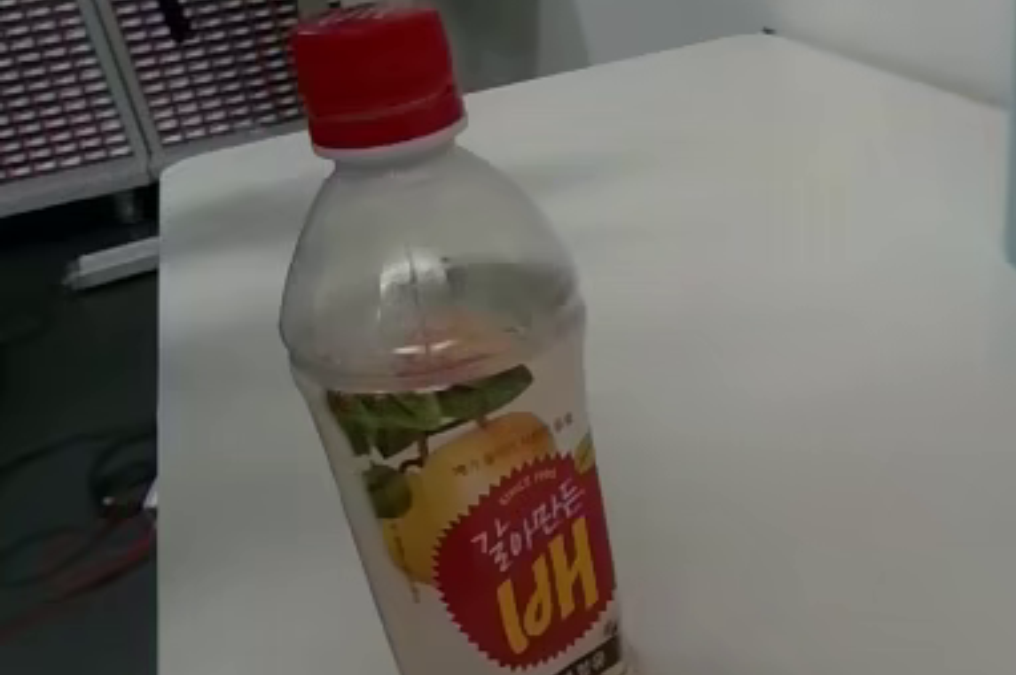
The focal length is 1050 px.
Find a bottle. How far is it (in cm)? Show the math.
Pixel: (437, 341)
Edges: (325, 444), (580, 360)
Size in pixels = sqrt((580 - 325)^2 + (444 - 360)^2) = 268 px
Actual size: about 5.9 cm
Depth = focal length * actual size / size in pixels = 1050 * 5.9 / 268 = 23.1 cm
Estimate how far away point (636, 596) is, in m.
0.366
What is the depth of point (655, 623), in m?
0.353
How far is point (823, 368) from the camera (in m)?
0.484
